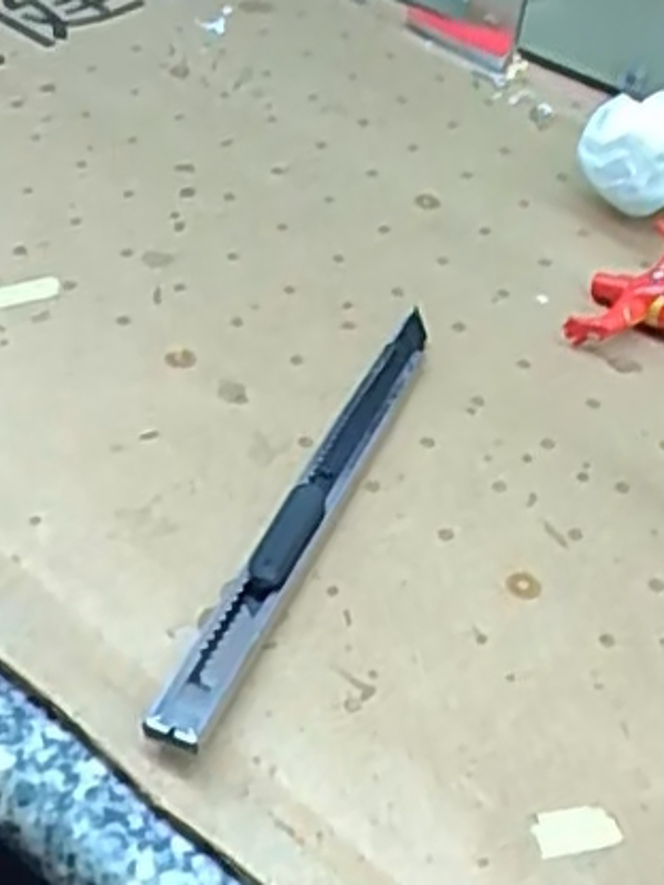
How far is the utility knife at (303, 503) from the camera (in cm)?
26.9
